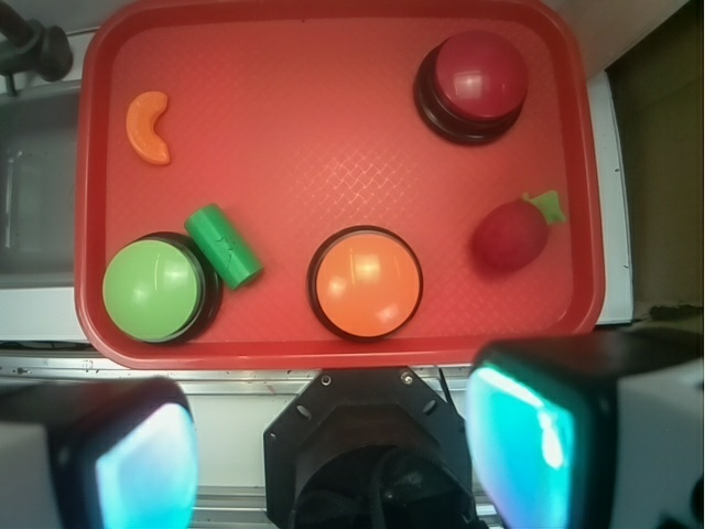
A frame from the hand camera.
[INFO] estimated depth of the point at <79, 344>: 30.6 cm
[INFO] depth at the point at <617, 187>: 31.1 cm
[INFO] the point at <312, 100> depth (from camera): 30.3 cm
